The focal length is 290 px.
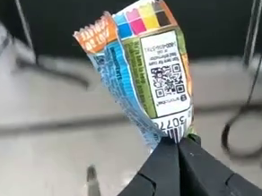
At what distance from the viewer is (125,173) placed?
4.906 ft

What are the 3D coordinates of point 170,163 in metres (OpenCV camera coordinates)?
(0.011, 0.018, 0.080)

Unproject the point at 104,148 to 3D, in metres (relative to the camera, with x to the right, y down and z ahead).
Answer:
(-0.145, 0.286, 1.643)

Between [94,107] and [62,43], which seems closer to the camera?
[94,107]

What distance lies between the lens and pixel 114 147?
64.90 inches

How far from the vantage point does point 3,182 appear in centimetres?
151.8

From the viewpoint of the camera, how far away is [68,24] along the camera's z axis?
218.3cm

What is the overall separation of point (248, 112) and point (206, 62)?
62.3 centimetres

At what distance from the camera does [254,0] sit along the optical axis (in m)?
1.964

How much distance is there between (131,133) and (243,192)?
1.661 metres

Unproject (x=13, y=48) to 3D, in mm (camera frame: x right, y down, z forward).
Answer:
(-1065, -451, 2702)

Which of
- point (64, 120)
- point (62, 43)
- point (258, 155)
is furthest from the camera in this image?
point (62, 43)

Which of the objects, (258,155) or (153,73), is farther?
(258,155)

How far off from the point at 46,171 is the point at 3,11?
1637 mm

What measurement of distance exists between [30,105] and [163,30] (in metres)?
2.035

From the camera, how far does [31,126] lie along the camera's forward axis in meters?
1.844

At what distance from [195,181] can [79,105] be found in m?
1.928

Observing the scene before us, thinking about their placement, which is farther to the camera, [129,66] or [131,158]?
[131,158]

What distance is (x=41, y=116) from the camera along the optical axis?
1911 millimetres

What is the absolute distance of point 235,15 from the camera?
2.035 metres

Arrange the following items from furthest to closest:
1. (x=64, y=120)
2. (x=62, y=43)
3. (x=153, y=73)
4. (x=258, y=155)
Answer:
1. (x=62, y=43)
2. (x=64, y=120)
3. (x=258, y=155)
4. (x=153, y=73)

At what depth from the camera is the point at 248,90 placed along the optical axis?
1.970 metres

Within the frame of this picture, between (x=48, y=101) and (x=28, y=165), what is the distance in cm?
55.2
